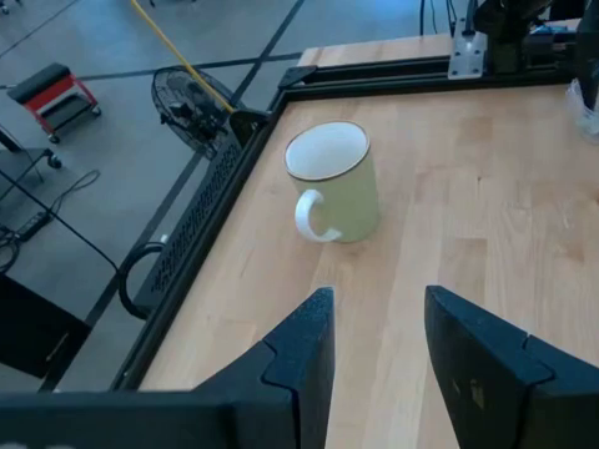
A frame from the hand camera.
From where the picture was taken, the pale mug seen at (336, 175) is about 396 mm away.
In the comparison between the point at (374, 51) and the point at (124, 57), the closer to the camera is the point at (374, 51).
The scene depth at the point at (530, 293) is 373 mm.
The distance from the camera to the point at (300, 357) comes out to 68 mm.
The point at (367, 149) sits 406 mm from the camera.
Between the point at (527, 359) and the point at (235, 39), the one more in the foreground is the point at (527, 359).
